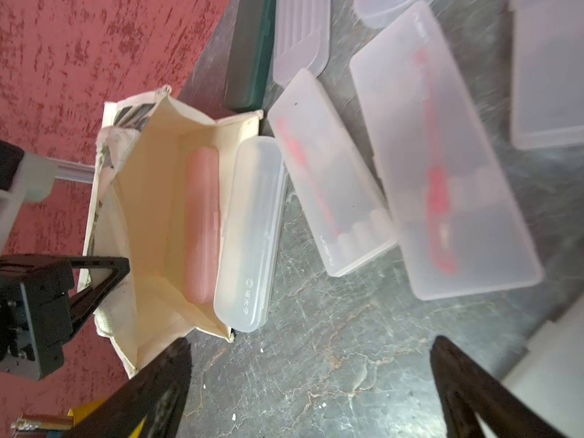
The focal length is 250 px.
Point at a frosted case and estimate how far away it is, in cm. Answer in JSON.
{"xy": [253, 234], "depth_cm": 29.2}
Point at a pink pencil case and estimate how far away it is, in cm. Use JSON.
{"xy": [202, 223], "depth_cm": 36.5}
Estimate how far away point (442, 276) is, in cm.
15.9
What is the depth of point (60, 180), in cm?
68.0
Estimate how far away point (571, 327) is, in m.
0.136
